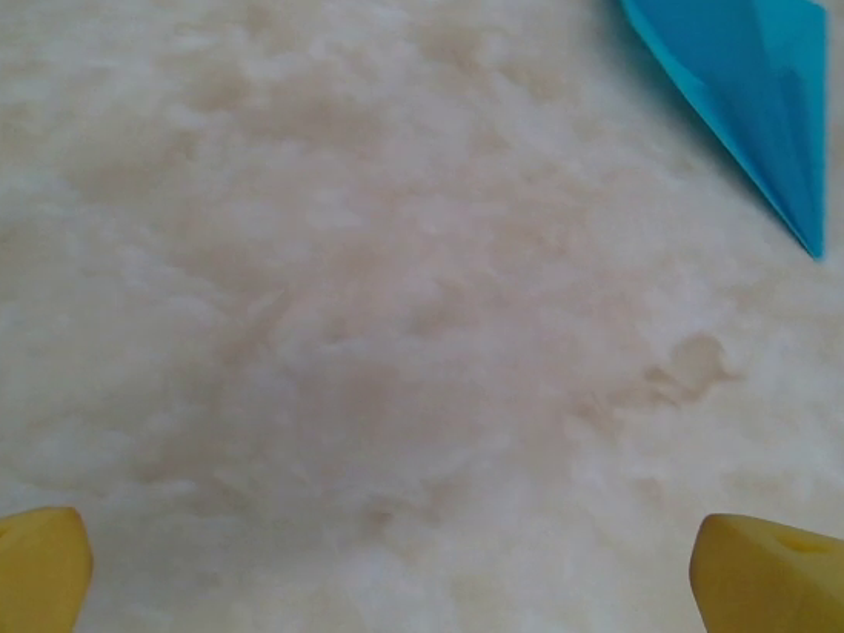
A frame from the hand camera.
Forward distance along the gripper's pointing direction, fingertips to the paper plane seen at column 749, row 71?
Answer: Roughly 250 mm.
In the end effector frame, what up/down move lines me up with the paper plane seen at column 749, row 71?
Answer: Up 54 mm.
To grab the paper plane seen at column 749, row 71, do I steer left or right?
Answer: Right.
